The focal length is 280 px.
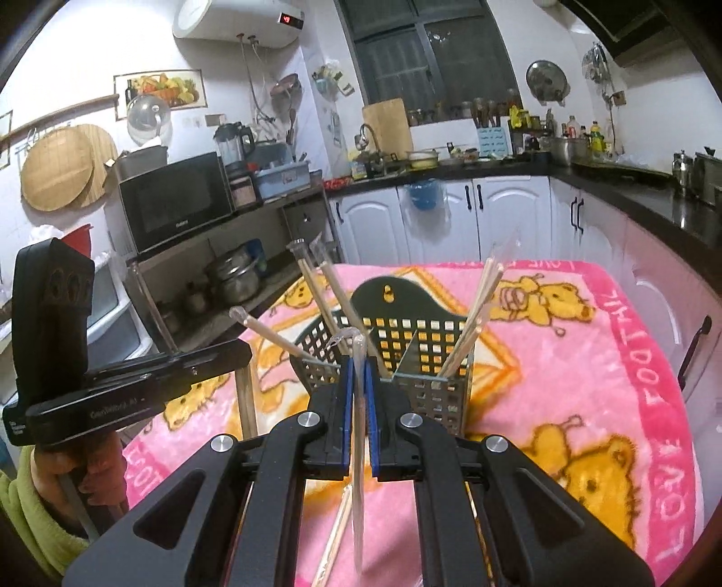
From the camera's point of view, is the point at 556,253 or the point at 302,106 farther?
the point at 302,106

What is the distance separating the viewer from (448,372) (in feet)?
0.684

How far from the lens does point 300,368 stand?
278 millimetres

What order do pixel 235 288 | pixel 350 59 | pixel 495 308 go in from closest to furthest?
1. pixel 495 308
2. pixel 235 288
3. pixel 350 59

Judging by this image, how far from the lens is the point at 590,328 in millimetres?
320

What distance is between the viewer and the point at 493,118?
1397 mm

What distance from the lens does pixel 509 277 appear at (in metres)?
0.526

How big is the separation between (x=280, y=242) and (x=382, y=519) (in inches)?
69.42

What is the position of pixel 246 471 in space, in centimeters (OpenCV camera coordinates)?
(-3.1, 4.9, 6.1)

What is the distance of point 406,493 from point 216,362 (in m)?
0.210

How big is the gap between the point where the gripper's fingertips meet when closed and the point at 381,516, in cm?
18.1

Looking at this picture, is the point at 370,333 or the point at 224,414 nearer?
the point at 370,333

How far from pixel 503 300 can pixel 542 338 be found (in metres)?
0.123

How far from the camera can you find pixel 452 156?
149.5 centimetres

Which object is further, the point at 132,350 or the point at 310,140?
the point at 310,140

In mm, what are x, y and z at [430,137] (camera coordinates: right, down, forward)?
(497, -1102, 1640)

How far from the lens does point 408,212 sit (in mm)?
1447

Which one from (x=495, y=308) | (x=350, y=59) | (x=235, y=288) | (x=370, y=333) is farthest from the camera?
(x=350, y=59)

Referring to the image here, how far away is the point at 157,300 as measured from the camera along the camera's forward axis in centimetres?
103.6

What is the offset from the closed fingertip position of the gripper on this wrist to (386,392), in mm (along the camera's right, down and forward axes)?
(9, -2, -33)

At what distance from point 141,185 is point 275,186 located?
73.3 centimetres

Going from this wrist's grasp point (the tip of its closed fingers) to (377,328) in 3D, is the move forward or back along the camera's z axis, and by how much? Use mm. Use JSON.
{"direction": "forward", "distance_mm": 171}

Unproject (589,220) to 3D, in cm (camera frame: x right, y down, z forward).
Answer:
(73.9, -24.5, 62.9)

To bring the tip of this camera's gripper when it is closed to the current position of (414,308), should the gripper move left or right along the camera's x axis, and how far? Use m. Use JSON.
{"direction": "right", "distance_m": 0.055}

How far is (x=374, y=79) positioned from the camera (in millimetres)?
1712

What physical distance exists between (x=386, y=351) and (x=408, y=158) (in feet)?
5.591

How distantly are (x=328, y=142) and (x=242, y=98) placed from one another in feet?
2.297
